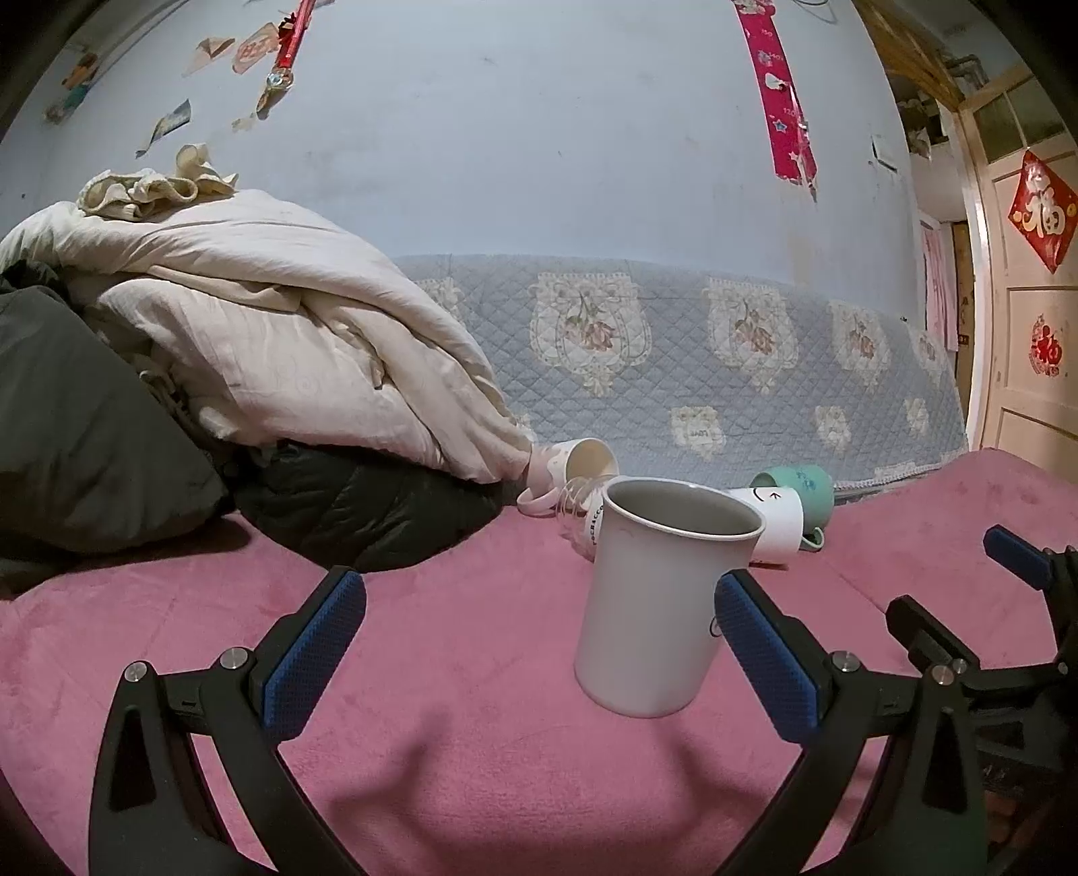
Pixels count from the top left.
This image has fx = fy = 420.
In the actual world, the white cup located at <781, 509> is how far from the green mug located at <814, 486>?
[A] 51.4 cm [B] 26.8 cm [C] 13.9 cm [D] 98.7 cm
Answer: [C]
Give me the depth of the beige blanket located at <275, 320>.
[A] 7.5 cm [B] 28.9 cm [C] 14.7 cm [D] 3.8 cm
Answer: [B]
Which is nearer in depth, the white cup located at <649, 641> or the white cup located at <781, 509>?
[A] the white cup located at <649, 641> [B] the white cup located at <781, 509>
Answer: [A]
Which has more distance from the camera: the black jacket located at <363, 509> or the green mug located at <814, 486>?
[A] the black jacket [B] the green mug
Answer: [B]
